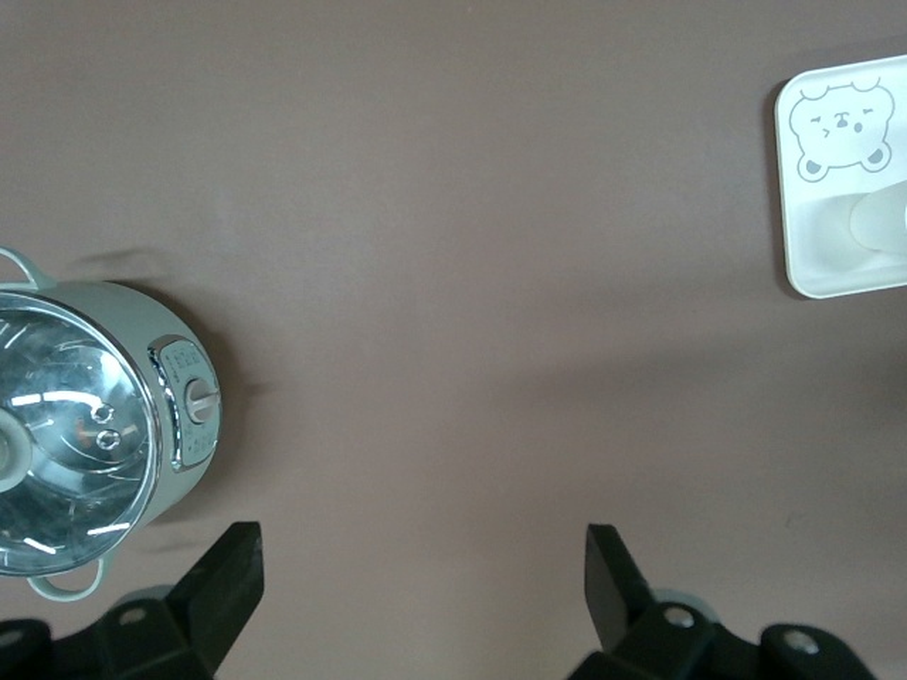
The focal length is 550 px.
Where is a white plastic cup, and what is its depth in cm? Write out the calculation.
Pixel: (880, 213)
Edge pixels: (878, 190), (878, 250)
Apparent span = 250 - 190 = 60 px
Physical span ≈ 5.8 cm
Depth = focal length * physical span / apparent span = 550 * 5.8 / 60 = 53.2 cm
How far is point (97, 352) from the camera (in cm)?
49.1
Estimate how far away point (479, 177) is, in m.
0.55
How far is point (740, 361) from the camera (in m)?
0.57
